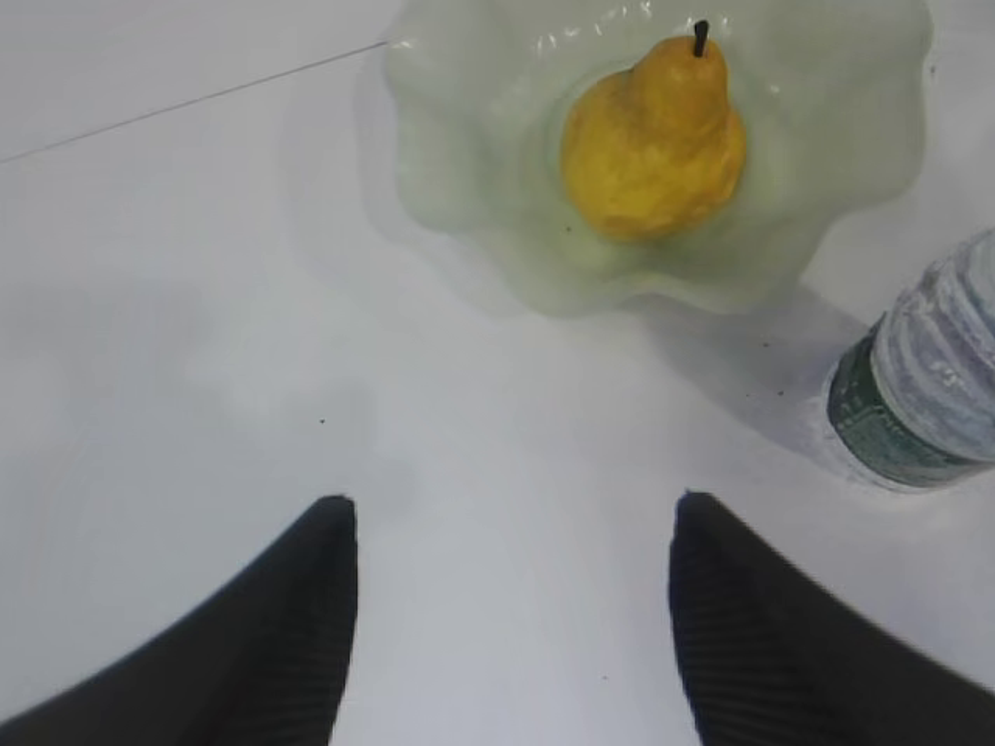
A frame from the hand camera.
Of the pear at x=653, y=140 and the plate at x=468, y=156, the one in front from the camera's view is the pear.
The true width of the pear at x=653, y=140 is 0.07 m.
